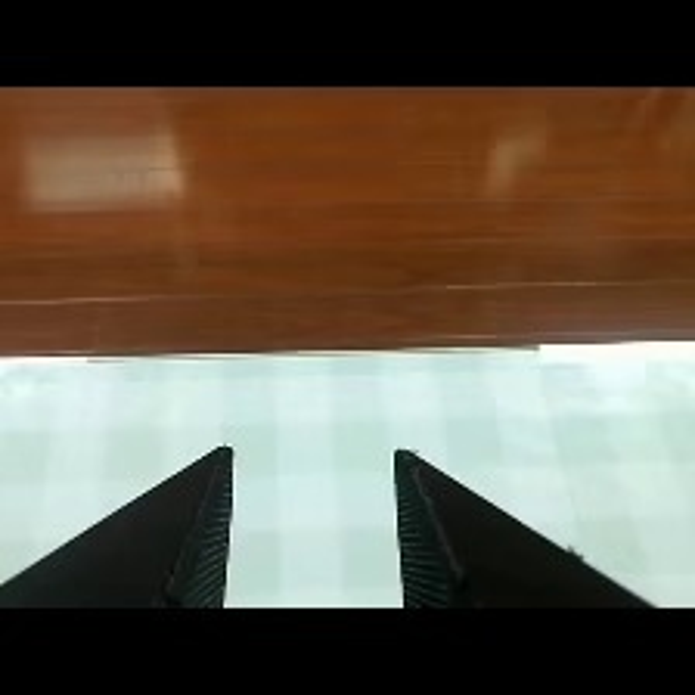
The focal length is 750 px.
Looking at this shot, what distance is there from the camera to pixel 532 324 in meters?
0.58

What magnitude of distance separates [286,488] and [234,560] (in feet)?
0.19

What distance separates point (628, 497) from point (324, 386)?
0.724 ft

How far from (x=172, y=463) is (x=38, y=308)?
17.2 centimetres

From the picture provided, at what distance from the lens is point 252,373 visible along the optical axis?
54.3cm

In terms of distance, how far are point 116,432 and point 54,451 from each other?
0.139 ft

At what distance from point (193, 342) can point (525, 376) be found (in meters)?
0.25

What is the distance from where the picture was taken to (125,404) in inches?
20.78

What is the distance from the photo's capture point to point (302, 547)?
475 mm

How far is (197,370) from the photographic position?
0.54 metres

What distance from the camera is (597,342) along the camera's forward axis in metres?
0.57

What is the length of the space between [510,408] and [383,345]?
4.10 inches

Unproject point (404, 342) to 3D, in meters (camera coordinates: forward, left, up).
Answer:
(0.566, -0.062, 0.013)

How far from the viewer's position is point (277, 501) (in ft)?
1.61

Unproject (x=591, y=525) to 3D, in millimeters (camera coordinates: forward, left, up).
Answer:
(490, -176, -110)

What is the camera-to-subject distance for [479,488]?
50.1cm

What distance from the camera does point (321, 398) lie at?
1.751 feet

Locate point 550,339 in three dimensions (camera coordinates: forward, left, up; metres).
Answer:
(0.571, -0.174, 0.015)
